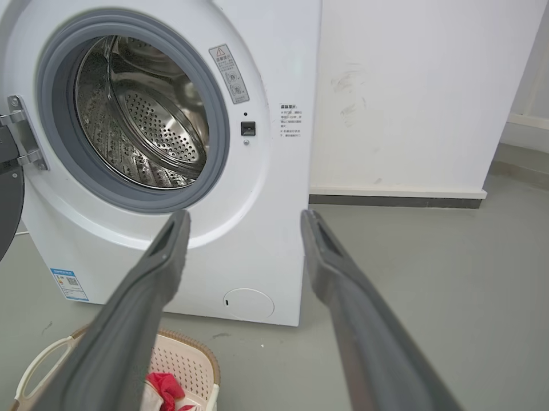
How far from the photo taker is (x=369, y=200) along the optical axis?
1.142 meters

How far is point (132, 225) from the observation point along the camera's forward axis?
551mm

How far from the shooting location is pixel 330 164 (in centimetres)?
107.4

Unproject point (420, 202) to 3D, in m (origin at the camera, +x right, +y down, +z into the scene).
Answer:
(0.545, -0.012, 1.137)

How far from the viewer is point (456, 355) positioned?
2.116ft

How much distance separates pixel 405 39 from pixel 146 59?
0.745m

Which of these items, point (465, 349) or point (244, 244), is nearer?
point (244, 244)

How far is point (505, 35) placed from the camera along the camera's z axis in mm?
845

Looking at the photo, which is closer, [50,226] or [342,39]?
[50,226]

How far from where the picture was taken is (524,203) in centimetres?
117.0

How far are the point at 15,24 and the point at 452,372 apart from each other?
100.5 cm

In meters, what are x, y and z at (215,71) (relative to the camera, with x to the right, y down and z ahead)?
(-0.084, -0.193, 0.395)

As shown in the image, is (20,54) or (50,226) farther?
(50,226)

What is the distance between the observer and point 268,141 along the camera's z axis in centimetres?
43.5

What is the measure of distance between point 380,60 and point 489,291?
71.9 cm

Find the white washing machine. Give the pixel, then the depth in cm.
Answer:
(243, 251), 54.2 cm

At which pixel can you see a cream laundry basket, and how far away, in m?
(197, 353), 0.478 m

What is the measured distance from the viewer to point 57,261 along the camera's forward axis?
607 millimetres

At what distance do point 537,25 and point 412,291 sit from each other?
822 millimetres
